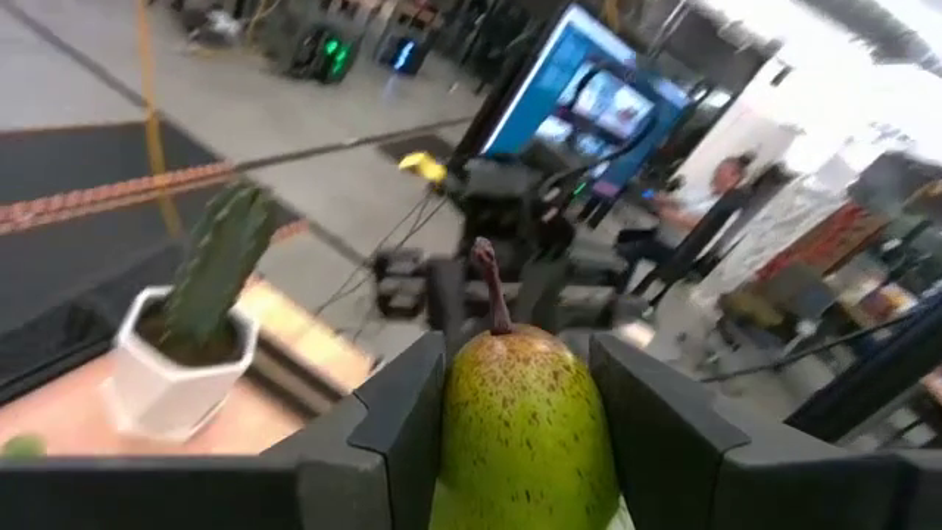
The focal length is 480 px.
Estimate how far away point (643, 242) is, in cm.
333.9
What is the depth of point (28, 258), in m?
1.548
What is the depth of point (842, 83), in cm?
413.3
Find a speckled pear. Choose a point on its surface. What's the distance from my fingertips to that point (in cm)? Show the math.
Where the fingertips would meet: at (519, 352), depth ~ 11.0 cm
Speckled pear: at (518, 420), depth ~ 8.2 cm
Forward = object depth - fingertip depth = 8.2 - 11.0 = -2.8 cm
Right of the fingertips ~ -0.2 cm
Down from the fingertips ~ 0.7 cm
Distance = sqrt(forward**2 + right**2 + down**2) = sqrt((-2.8)**2 + (-0.2)**2 + 0.7**2) = 2.9 cm
